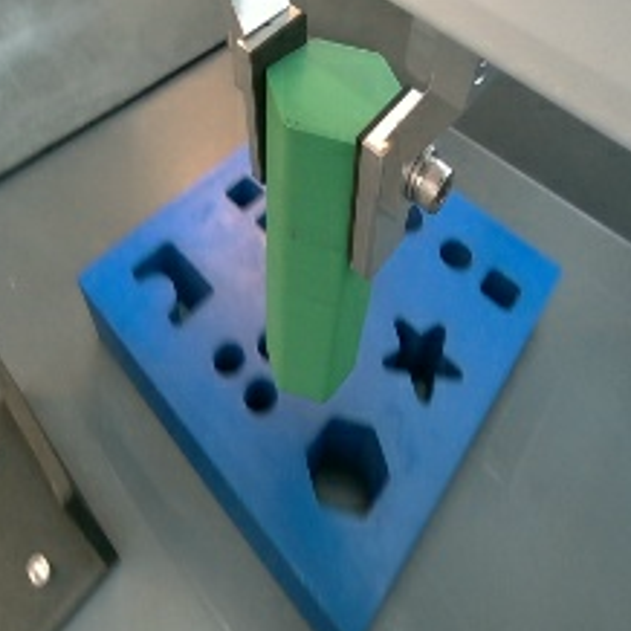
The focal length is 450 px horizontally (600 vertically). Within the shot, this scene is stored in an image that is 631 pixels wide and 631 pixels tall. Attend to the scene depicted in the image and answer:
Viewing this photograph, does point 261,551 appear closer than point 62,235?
Yes

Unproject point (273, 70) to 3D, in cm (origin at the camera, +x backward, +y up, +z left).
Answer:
(-12.8, 5.3, 1.2)

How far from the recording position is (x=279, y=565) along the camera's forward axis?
0.229 meters

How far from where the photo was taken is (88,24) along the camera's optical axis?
430mm

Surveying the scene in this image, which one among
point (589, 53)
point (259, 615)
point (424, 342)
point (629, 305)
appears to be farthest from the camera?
point (629, 305)

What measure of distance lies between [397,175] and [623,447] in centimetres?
27.7

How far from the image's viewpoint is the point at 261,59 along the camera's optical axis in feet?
0.415

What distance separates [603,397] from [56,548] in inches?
14.06

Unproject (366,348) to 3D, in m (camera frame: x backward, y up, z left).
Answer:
(-0.269, -0.015, -0.030)

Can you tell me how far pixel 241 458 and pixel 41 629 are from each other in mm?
122

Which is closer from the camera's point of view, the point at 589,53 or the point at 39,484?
the point at 589,53

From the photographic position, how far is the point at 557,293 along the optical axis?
36.5 cm

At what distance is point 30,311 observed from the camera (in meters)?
0.329

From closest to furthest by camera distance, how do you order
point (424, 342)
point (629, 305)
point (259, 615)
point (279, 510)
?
point (279, 510) < point (259, 615) < point (424, 342) < point (629, 305)

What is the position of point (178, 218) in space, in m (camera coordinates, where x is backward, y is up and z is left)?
(-0.312, 0.051, 0.096)

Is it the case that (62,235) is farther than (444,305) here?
Yes

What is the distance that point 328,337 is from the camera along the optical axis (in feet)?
0.520

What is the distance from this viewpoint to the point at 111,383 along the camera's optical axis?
304 millimetres

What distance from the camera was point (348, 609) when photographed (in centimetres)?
20.4

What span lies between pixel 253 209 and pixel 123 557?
184 millimetres

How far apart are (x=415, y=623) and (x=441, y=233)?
0.186 metres

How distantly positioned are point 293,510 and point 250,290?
0.357 feet

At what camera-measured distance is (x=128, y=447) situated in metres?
0.284
